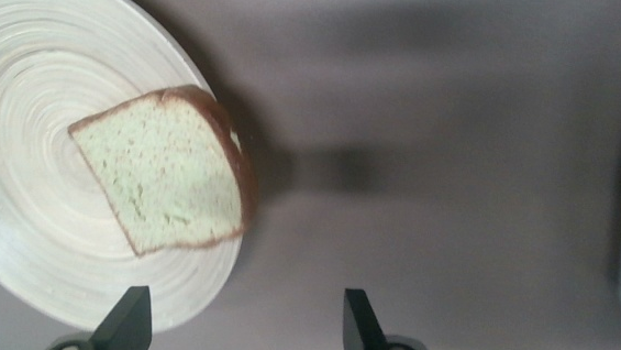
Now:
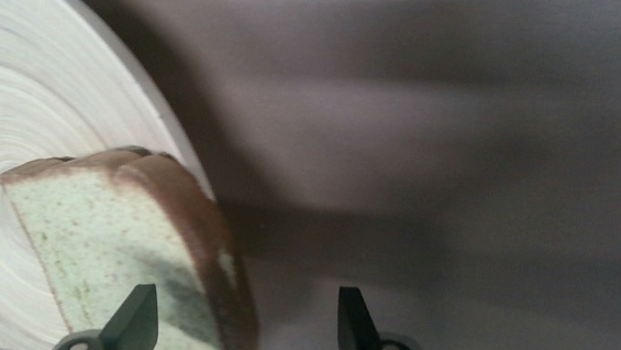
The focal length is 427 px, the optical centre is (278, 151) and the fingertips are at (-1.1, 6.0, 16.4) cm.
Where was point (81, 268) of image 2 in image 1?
[136, 175]
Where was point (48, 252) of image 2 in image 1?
[108, 175]
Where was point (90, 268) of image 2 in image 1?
[143, 172]
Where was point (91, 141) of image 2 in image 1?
[131, 93]
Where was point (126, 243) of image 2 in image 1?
[171, 142]
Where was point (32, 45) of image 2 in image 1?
[88, 32]
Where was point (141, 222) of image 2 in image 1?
[181, 123]
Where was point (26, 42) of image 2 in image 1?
[85, 30]
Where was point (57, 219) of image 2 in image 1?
[117, 145]
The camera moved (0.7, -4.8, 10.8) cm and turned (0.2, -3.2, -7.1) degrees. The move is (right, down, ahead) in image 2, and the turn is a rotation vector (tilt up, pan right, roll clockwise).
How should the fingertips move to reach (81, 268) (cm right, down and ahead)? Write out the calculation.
Same point in image 1: (136, 175)
Lens distortion: small
Corrected for the turn = (136, 175) rotated by (-0.2, 3.2, 7.1) degrees = (160, 160)
Disparity in y = 160 − 268 = -108 px
Pixels from centre = 160 − 151 = 9 px
Depth = (focal length × move down − pixels from centre × move ahead) / disparity = (427 × (-4.8) − 9 × 10.8) / (-108) = (-2049.6 − 97.2) / (-108) = -2146.8 / (-108) = 19.9 cm
Right of the camera = (x − centre x) × depth / focal length = (81 − 278) × 19.9 / 427 = -9.2 cm
Down from the camera = (y − centre y) × depth / focal length = (268 − 151) × 19.9 / 427 = 5.5 cm
From the fingertips = (right, down, depth) − fingertips = (-9.2, 5.5, 19.9) − (-1.1, 6.0, 16.4) = (-8.1, -0.5, 3.5) cm
Between the fingers? no
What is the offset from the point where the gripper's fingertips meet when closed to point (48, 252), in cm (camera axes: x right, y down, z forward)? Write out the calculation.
Same point in image 1: (108, 175)
Lens distortion: small
Corrected for the turn = (108, 175) rotated by (-0.2, 3.2, 7.1) degrees = (133, 157)
Disparity in y = 157 − 252 = -95 px
Pixels from centre = 157 − 151 = 6 px
Depth = (focal length × move down − pixels from centre × move ahead) / disparity = (427 × (-4.8) − 6 × 10.8) / (-95) = (-2049.6 − 64.8) / (-95) = -2114.4 / (-95) = 22.3 cm
Right of the camera ≈ -12.2 cm
Down from the camera ≈ 5.3 cm
From the fingertips = (right, down, depth) − fingertips = (-12.2, 5.3, 22.3) − (-1.1, 6.0, 16.4) = (-11.1, -0.7, 5.9) cm
Between the fingers? no
